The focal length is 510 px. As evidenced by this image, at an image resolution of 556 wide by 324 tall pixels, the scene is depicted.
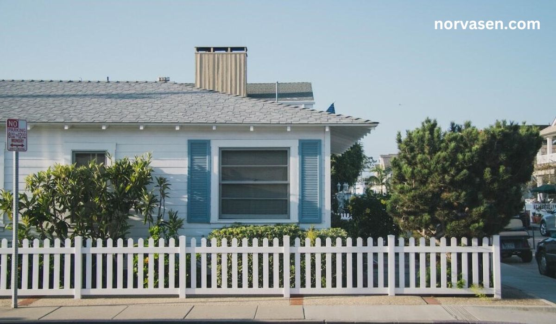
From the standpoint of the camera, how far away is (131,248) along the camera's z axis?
8219 mm

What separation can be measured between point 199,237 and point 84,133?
322cm

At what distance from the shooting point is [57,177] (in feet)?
31.4

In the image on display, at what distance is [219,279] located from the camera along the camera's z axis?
8.68m

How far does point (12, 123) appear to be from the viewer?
7.60m

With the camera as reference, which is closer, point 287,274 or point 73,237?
point 287,274

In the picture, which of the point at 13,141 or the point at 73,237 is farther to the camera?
the point at 73,237

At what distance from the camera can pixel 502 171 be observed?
8188mm

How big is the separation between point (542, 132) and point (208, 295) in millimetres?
40752

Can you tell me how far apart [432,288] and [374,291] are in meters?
0.94

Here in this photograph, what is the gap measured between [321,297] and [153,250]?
2.80 m

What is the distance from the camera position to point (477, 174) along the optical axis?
8.48 meters

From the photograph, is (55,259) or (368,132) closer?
(55,259)

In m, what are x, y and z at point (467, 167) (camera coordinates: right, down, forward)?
(3.08, 0.09, 8.37)

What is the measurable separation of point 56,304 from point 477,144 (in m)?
7.12

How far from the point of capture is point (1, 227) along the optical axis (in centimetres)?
1045

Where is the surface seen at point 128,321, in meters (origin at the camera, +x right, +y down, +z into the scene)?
(-2.02, 2.15, 6.94)

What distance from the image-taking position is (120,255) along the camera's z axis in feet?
27.1

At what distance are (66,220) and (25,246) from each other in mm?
2111

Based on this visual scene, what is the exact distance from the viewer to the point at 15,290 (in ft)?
25.5

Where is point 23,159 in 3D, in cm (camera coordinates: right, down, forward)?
(-521, -5, 1053)
